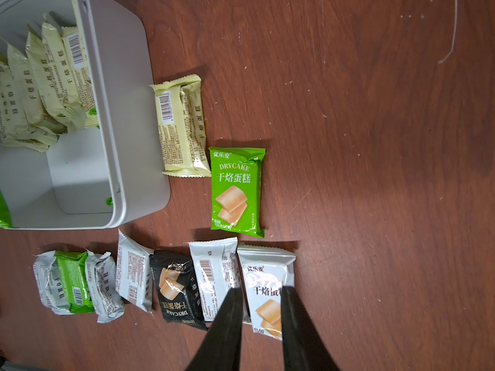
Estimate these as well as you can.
the pale yellow packet located at 182,129 to the green packet located at 236,189 straight line: 0.068 meters
the pale yellow packet located at 182,129 breadth: 0.042 meters
